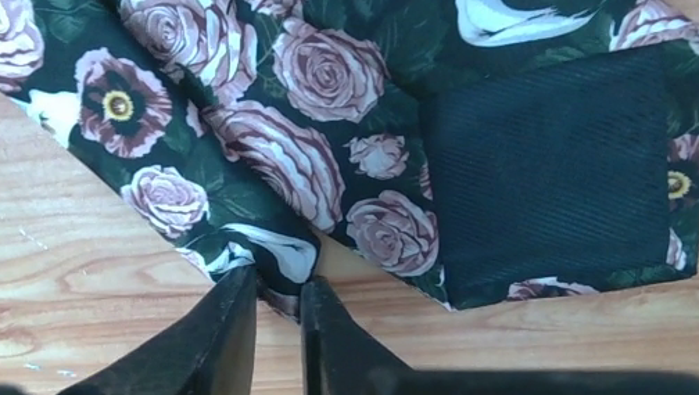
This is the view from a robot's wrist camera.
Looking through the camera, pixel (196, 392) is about 2.9 inches away.
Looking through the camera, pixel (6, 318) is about 6.4 inches away.
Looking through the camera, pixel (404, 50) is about 4.7 inches away.
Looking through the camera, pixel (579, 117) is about 4.8 inches away.
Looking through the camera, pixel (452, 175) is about 5.0 inches away.
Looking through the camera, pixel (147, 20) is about 4.7 inches away.
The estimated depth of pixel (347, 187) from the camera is 5.2 inches.
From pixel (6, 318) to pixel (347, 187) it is 4.3 inches.
